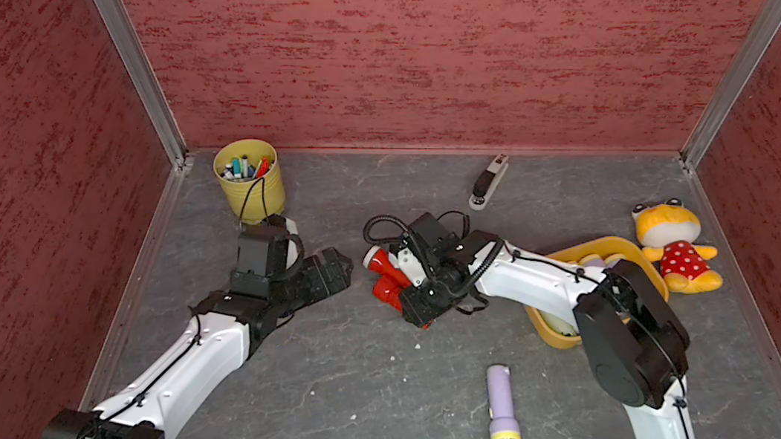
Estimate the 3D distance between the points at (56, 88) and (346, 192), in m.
0.55
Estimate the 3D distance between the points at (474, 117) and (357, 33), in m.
0.32
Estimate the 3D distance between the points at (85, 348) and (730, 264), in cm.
124.8
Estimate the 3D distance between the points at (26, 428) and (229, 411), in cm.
28.5
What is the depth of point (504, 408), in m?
0.84
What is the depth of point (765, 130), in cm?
102.8
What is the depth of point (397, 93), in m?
1.14
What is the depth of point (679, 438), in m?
0.60
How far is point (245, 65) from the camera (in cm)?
108.7
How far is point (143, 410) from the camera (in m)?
0.46
